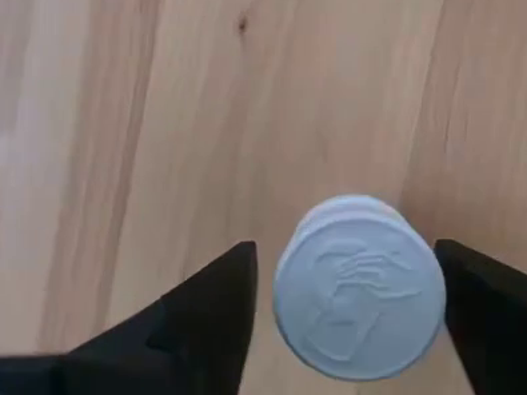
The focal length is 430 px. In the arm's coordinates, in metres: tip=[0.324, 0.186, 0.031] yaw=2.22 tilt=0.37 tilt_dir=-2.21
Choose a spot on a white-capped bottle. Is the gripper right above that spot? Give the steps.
White-capped bottle: at (358, 287)
Going straight down, the gripper lands at: (358, 264)
Error right in the picture ≈ 0.000 m
Error up in the picture ≈ 0.000 m
Picture right, in the arm's axes = (cos(yaw), sin(yaw)) = (cos(2.22), sin(2.22)) = (-0.605, 0.797)
Picture up, in the arm's axes = (-sin(yaw), cos(yaw)) = (-0.797, -0.605)
Move = error right × picture right + error up × picture up = 0.000 × (-0.605, 0.797) + 0.000 × (-0.797, -0.605) = (0.000, 0.000) m
New position = tip + move = (0.324, 0.186) + (0.000, 0.000) = (0.324, 0.186) m
Distance to move = √(0.000² + 0.000²) = 0.000 m
Lined up (within 0.02 m)? 0.000 < 0.02, so yes
